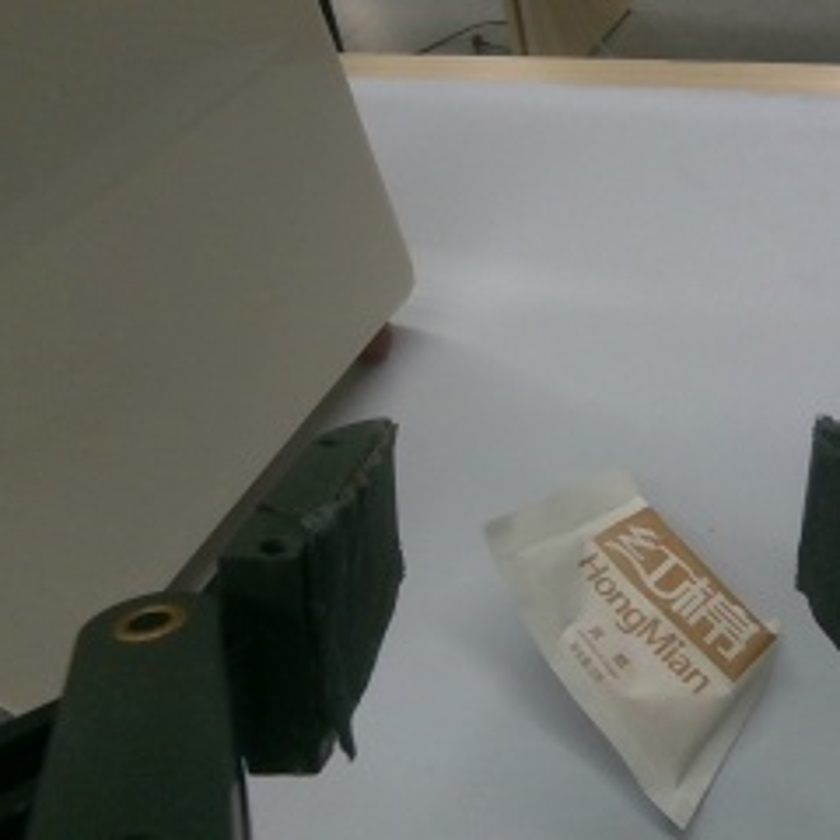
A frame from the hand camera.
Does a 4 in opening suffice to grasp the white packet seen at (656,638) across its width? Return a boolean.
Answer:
true
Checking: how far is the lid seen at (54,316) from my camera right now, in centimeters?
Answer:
14.2 cm
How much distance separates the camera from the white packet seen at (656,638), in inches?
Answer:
6.3 in
